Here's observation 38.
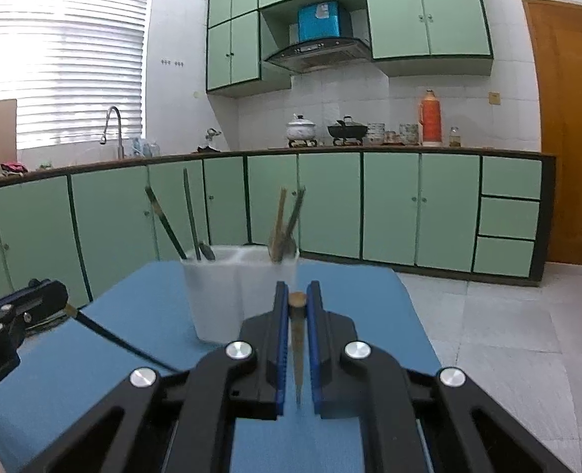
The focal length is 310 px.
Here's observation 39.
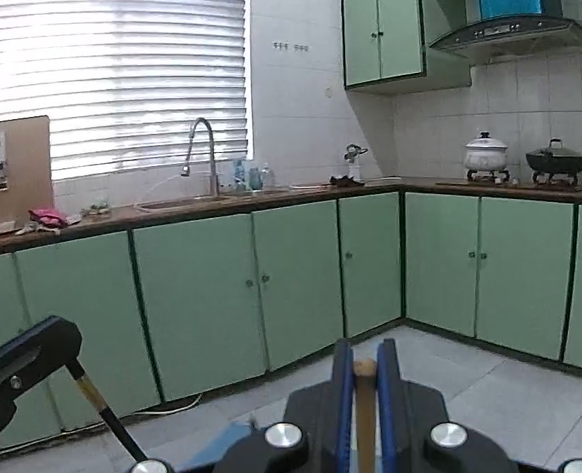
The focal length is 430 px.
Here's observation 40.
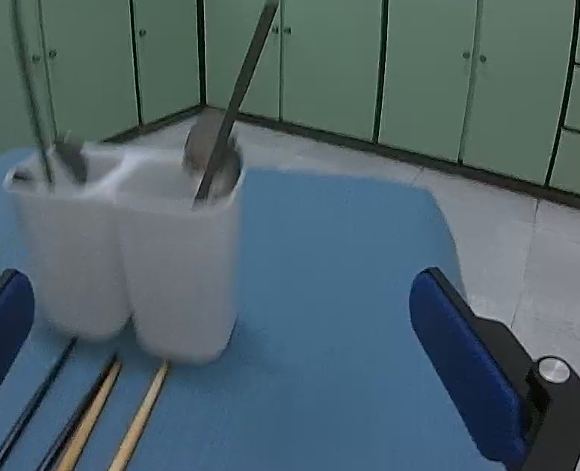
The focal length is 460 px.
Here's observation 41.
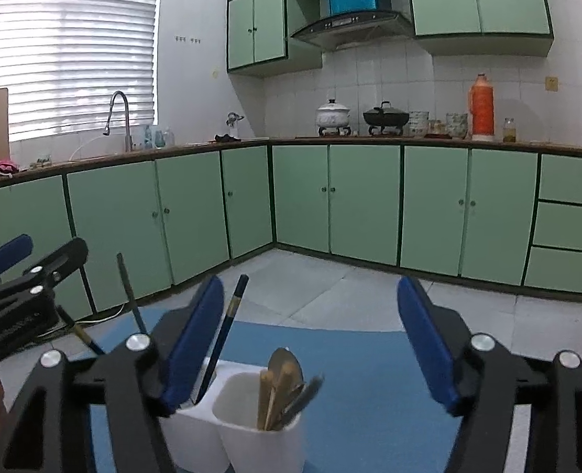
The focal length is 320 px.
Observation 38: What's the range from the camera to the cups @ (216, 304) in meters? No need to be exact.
0.4m

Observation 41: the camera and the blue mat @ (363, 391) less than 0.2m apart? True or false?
False

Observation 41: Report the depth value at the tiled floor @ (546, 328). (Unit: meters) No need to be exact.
1.1m

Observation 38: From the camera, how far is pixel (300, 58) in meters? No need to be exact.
2.0m

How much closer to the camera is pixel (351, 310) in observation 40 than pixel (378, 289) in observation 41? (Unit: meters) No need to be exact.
1.3m

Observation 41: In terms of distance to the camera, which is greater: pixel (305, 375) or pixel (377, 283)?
Pixel (377, 283)

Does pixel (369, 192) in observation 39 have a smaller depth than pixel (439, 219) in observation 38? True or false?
False

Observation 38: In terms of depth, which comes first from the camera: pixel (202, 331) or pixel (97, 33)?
Pixel (202, 331)

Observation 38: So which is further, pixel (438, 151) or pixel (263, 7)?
Pixel (263, 7)

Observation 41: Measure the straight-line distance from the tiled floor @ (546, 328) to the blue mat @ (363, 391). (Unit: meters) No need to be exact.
1.3m

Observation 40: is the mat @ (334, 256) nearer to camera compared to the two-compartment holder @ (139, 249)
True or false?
False

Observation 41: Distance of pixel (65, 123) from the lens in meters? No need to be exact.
1.5m

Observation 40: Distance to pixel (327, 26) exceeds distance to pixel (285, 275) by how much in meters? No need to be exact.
1.3m

